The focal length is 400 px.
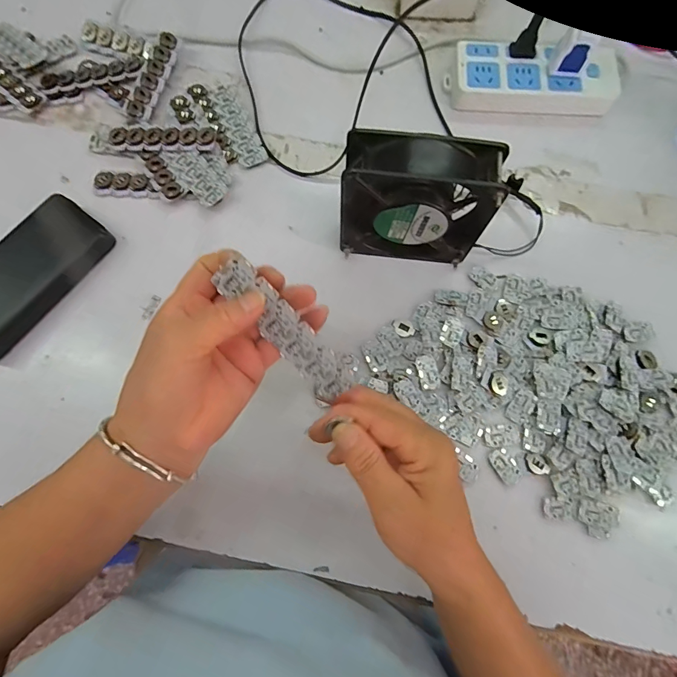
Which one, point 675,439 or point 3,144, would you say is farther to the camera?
point 3,144

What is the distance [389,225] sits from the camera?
0.335m

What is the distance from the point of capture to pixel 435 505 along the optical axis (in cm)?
22.4

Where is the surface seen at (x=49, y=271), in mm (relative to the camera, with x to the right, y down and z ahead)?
(-263, -61, 360)

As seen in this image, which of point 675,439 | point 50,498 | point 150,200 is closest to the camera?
point 50,498

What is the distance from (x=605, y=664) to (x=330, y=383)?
1224mm

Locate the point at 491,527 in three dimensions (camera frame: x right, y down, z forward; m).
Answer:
(0.127, 0.157, 0.329)

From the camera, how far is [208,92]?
43.8cm

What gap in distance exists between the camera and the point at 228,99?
0.436 meters

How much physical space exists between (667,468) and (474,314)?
203mm

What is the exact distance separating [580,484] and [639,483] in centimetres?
4.4

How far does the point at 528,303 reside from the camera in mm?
371

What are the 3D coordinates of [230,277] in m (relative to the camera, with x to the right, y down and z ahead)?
(-0.065, -0.036, 0.238)

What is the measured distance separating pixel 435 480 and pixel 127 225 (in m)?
0.374

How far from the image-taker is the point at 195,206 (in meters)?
0.401

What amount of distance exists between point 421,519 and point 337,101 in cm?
43.3

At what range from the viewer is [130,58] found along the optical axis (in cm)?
44.2

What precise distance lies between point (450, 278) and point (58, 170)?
1.360 ft

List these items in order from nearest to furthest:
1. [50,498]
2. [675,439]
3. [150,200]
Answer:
[50,498]
[675,439]
[150,200]

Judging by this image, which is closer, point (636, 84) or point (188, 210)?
point (188, 210)

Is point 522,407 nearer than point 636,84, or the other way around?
point 522,407

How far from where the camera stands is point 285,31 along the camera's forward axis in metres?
0.462

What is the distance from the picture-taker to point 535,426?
339 mm
